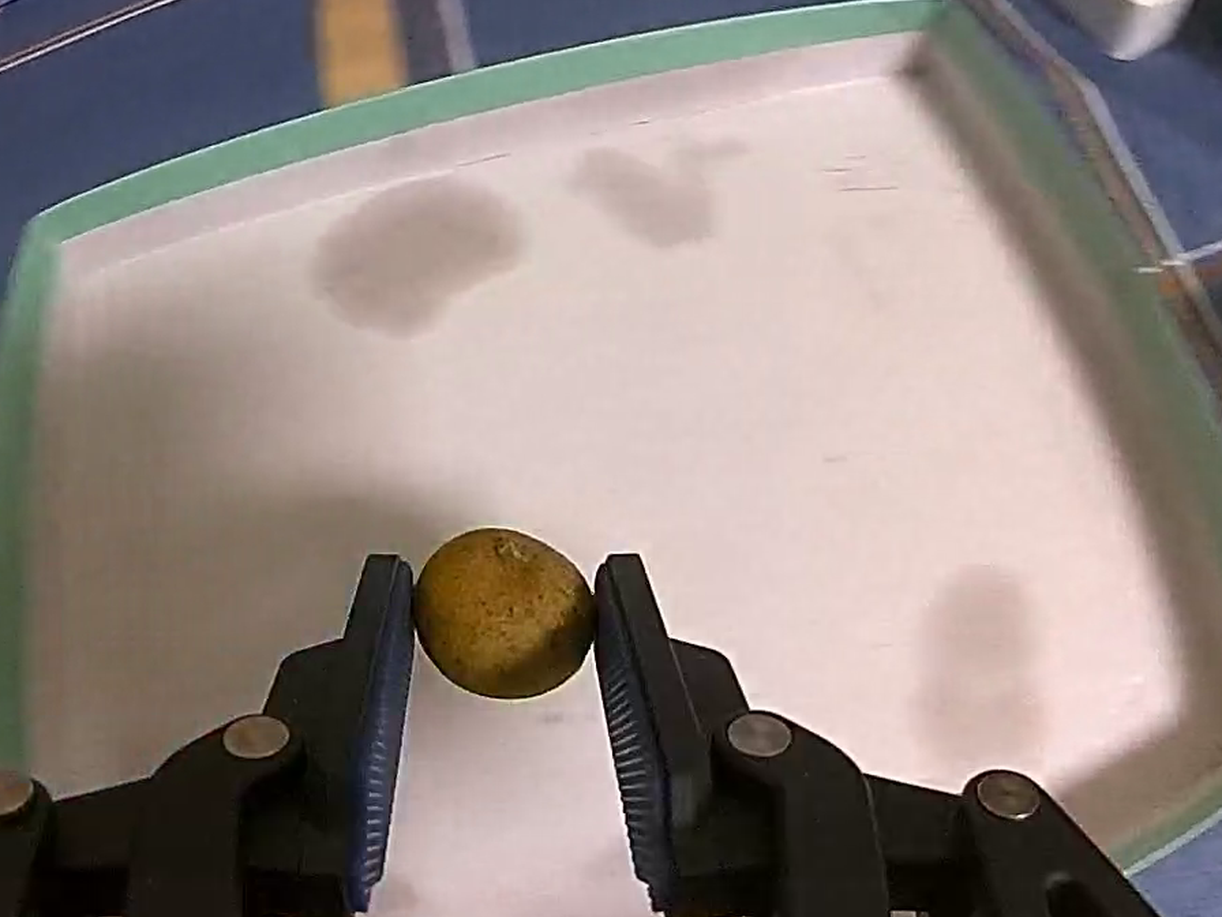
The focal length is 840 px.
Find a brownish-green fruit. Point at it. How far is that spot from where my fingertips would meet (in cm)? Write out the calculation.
Where the fingertips would meet: at (500, 593), depth ≈ 12.9 cm
Brownish-green fruit: at (505, 612), depth ≈ 10.8 cm
Ahead = object depth - fingertip depth = 10.8 - 12.9 = -2.1 cm
Right of the fingertips ≈ 0.0 cm
Down from the fingertips ≈ -0.3 cm
Total distance = √(ahead² + right² + down²) = √((-2.1)² + 0.0² + (-0.3)²) = 2.1 cm
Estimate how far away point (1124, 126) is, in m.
0.209
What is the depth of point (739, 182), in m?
0.222
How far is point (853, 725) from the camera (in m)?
0.152
